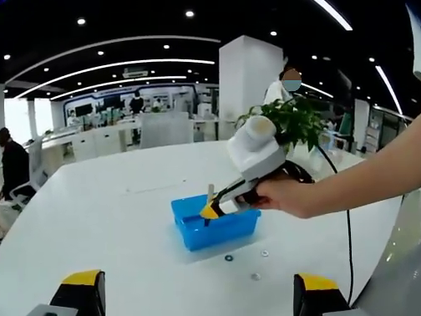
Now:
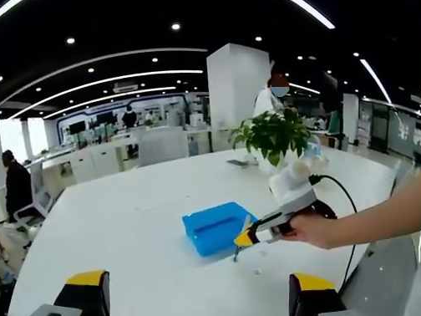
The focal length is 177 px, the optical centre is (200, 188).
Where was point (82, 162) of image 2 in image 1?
[84, 144]
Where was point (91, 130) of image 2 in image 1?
[98, 114]
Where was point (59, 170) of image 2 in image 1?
[62, 152]
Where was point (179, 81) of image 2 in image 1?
[190, 71]
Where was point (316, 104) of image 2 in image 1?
[326, 107]
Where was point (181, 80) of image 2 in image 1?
[192, 70]
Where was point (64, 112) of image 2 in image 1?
[72, 94]
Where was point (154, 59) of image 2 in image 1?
[166, 46]
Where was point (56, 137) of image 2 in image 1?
[62, 119]
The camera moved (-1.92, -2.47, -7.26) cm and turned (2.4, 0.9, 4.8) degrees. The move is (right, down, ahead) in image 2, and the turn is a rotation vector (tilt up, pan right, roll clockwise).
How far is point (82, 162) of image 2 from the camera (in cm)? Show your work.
Match in image 1: (84, 144)
Lens distortion: too large to triangulate
Depth ≈ 221.5 cm
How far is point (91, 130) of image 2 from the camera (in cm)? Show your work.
Match in image 1: (98, 114)
Lens distortion: too large to triangulate
Depth ≈ 426.4 cm
